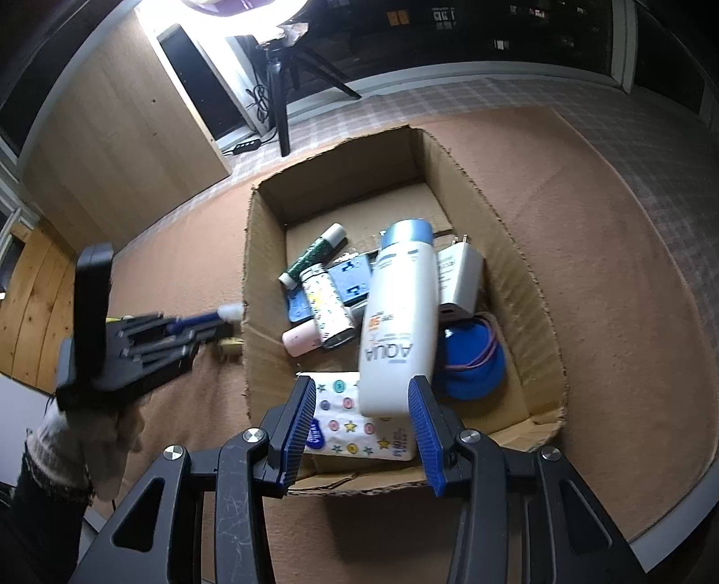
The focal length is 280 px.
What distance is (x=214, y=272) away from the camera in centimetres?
29.4

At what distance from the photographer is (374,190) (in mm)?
260

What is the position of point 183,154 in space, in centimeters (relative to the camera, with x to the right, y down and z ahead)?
(-29.7, -26.3, 33.9)

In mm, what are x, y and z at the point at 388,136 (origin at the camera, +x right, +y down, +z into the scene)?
(24, -157, 214)

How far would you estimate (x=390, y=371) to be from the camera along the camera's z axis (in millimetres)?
136

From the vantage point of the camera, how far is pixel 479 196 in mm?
159

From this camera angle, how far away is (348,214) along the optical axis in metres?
0.257

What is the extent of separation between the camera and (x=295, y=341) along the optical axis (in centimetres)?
19.7

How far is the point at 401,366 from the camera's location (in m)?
0.135

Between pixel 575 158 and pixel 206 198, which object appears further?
pixel 206 198

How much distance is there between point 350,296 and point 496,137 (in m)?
0.269

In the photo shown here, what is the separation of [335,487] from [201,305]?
25.0cm

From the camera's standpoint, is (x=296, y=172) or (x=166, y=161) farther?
(x=166, y=161)

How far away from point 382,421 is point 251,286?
12.6 cm

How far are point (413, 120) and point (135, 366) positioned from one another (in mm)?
418

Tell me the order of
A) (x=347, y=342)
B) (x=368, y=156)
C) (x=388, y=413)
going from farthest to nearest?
(x=368, y=156), (x=347, y=342), (x=388, y=413)

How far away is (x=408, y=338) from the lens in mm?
141

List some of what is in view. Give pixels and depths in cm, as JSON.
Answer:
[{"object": "small tubes", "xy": [314, 256], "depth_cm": 22.8}, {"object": "blue pouch", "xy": [470, 355], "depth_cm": 15.7}, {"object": "cardboard box", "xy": [530, 287], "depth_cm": 13.1}, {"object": "white lotion bottle", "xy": [399, 314], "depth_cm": 15.1}]
